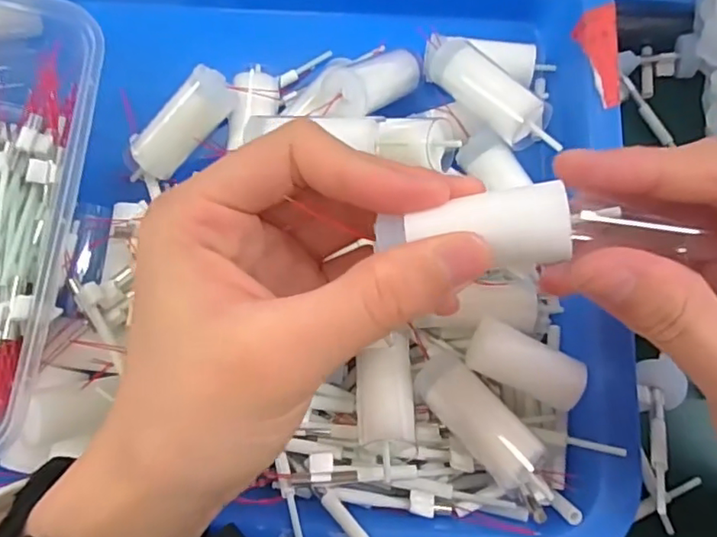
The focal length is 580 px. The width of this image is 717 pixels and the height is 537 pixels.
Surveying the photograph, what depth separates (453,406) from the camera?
0.669 ft

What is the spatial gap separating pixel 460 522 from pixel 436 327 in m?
0.072

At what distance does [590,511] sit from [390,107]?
18.1cm

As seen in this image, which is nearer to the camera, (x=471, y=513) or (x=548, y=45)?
(x=471, y=513)

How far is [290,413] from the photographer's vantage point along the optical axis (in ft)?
0.464

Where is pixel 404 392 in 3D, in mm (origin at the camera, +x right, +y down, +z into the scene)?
(17, 45, 208)

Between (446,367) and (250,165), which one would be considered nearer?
(250,165)

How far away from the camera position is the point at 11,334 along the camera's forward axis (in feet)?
0.667

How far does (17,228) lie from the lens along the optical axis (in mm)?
217

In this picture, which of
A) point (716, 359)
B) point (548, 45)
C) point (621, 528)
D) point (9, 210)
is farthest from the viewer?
point (548, 45)

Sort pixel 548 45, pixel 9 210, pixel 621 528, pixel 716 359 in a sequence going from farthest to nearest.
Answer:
1. pixel 548 45
2. pixel 9 210
3. pixel 621 528
4. pixel 716 359

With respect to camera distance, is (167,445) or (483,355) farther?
(483,355)

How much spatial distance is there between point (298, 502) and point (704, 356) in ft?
0.455

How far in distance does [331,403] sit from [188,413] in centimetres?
9.9

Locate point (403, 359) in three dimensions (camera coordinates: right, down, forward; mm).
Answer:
(17, 34, 217)

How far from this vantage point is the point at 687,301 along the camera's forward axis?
0.447 feet

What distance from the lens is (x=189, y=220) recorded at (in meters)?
0.147

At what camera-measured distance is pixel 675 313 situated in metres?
0.136

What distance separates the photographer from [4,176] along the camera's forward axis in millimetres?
217

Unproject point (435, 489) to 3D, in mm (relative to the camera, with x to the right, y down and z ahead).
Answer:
(27, 78, 204)

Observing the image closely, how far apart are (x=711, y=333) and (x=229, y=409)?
115 mm

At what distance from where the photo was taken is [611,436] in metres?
0.198
